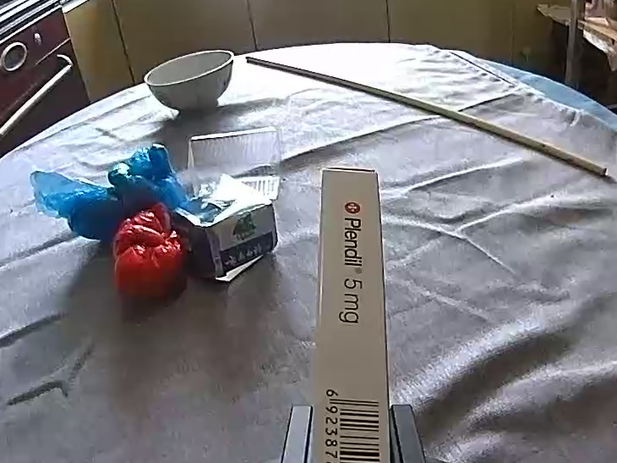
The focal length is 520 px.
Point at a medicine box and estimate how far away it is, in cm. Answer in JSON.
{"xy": [354, 316], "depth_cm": 11.3}
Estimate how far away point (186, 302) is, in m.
0.358
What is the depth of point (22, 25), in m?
0.854
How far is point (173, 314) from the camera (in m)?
0.350
